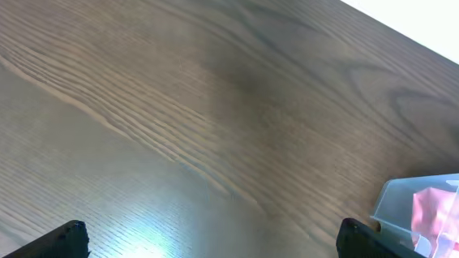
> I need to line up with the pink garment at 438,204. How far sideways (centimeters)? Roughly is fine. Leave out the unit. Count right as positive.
29
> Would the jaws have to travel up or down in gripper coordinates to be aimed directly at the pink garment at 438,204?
down
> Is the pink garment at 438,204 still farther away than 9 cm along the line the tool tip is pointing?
yes
